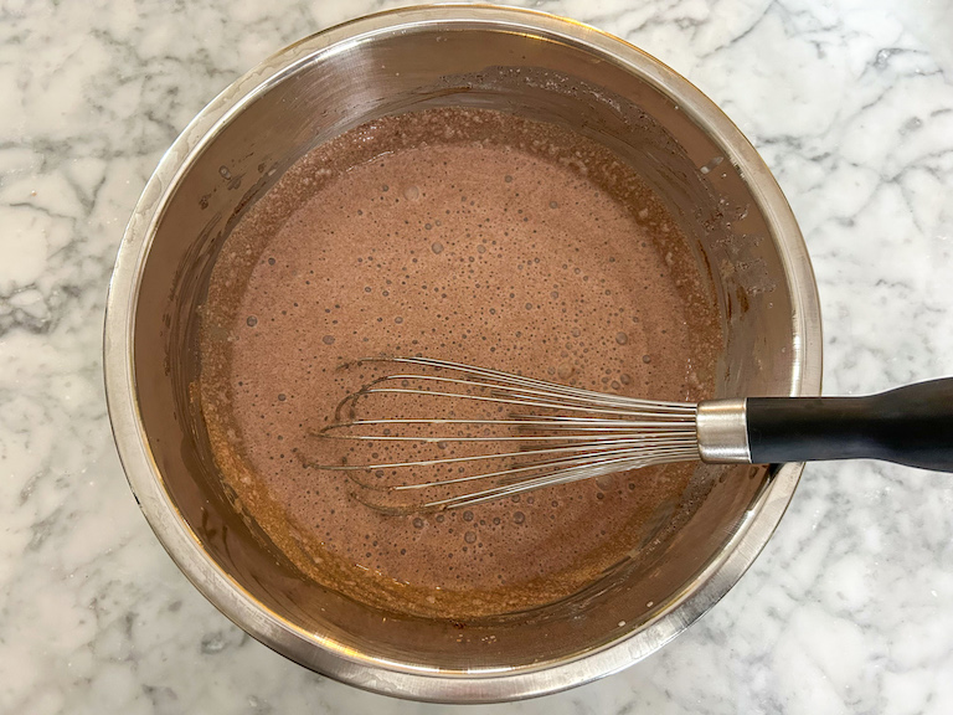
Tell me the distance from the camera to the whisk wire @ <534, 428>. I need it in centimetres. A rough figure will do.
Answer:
37 centimetres or so.
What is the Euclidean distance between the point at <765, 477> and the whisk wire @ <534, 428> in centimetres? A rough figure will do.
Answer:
9 centimetres or so.
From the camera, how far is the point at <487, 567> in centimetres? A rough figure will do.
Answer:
It's roughly 36 centimetres from the lens.
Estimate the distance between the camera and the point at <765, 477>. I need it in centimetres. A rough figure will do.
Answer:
The camera is 32 centimetres from the point at <765, 477>.
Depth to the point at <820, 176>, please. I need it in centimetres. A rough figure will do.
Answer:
Close to 38 centimetres.
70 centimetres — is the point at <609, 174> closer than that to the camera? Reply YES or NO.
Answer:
YES
